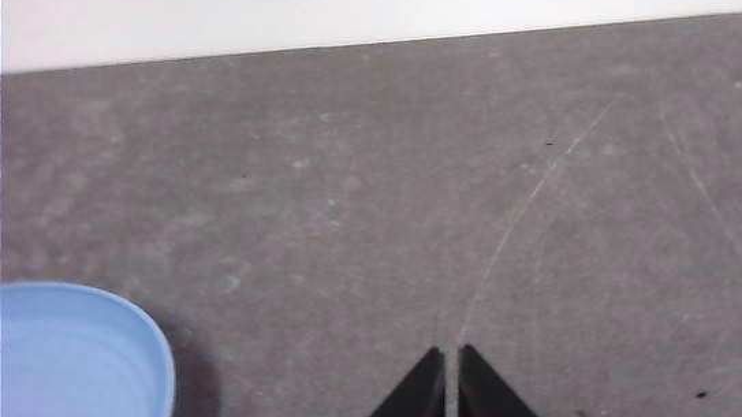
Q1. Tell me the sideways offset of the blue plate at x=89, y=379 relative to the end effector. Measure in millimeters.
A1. Left by 160 millimeters

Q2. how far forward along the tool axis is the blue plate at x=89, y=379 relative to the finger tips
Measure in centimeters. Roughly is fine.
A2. Approximately 13 centimeters

